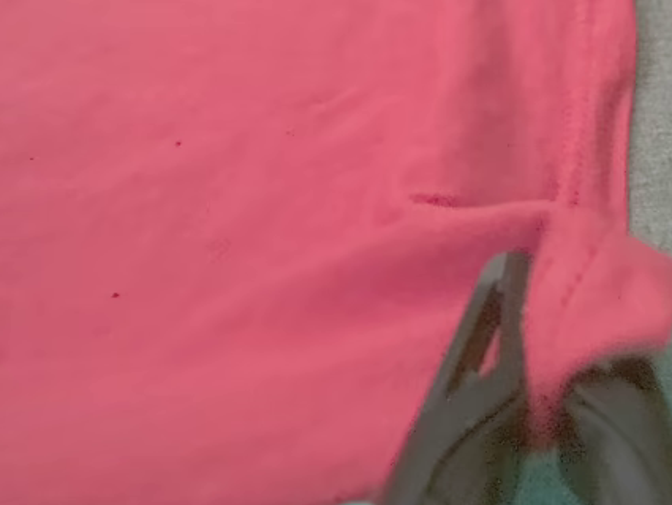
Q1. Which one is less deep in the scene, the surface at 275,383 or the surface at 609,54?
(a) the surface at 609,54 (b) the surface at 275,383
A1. (b)

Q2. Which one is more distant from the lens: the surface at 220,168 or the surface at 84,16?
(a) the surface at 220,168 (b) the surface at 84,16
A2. (b)

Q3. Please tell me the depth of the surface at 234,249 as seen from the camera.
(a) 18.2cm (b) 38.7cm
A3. (a)

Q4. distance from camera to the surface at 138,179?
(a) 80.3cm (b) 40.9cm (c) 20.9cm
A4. (c)

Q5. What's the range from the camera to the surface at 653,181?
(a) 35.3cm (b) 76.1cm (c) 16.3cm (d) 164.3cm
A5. (c)

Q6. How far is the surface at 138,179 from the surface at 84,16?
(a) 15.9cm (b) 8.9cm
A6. (b)

